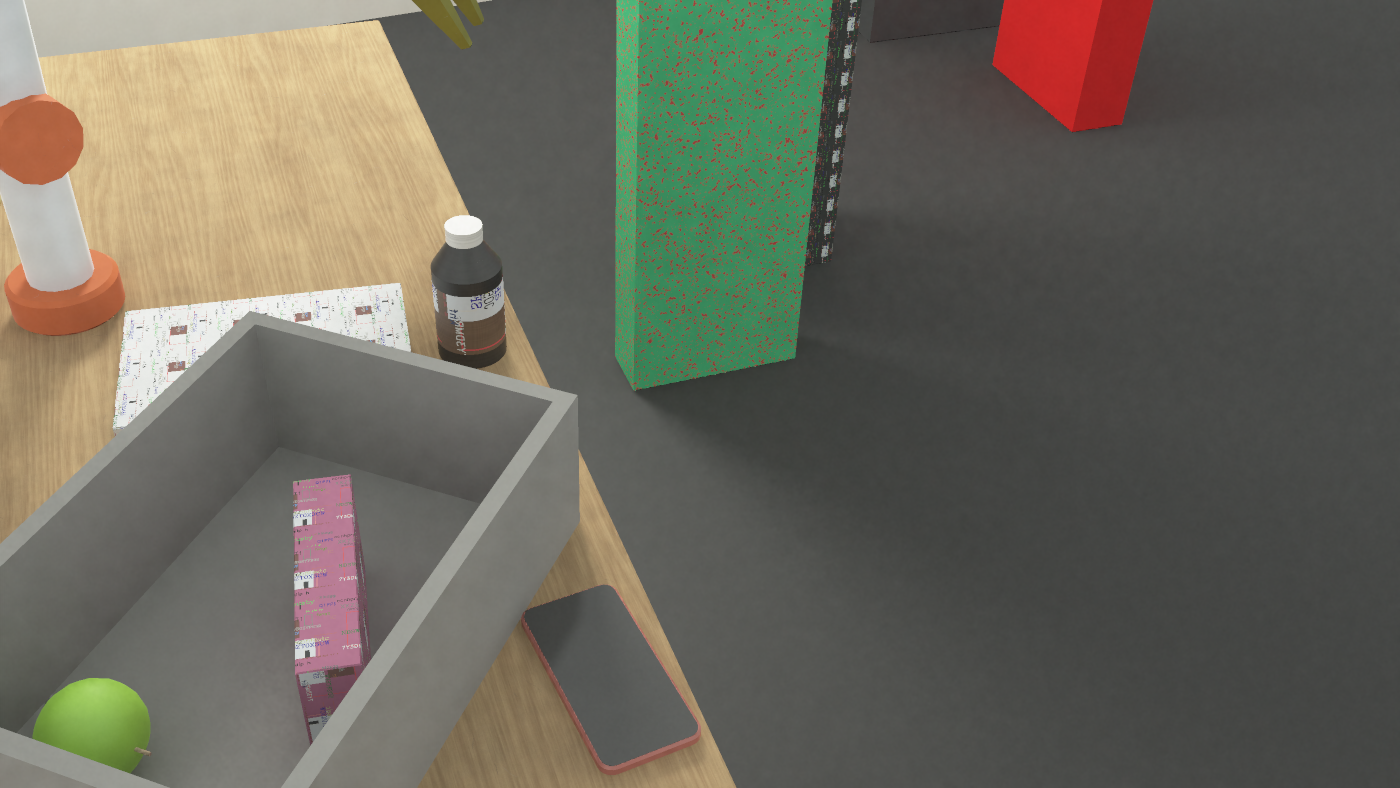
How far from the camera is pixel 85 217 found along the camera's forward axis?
133.2 cm

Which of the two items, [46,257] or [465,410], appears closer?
[465,410]

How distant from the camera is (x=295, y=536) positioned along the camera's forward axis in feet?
2.896

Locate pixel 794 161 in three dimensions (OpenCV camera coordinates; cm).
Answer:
(14.7, -36.2, 217.8)

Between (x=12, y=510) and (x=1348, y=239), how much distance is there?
8.506 feet

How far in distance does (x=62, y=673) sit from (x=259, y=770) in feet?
0.507

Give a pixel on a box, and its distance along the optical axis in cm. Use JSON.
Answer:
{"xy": [328, 597], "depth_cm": 84.4}

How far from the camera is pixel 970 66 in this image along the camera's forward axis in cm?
338.8

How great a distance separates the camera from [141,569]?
949mm

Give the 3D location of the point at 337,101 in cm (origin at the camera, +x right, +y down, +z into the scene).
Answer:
(-39.8, -32.1, 153.6)

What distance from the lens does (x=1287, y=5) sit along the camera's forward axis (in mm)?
3765

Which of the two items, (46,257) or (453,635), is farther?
(46,257)

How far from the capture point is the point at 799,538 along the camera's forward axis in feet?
6.860

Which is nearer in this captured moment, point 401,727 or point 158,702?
point 401,727

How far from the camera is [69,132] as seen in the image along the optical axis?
110.3cm

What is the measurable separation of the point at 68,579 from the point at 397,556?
8.51 inches

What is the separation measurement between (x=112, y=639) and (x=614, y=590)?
33.4 cm

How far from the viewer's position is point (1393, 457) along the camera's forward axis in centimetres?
229.6
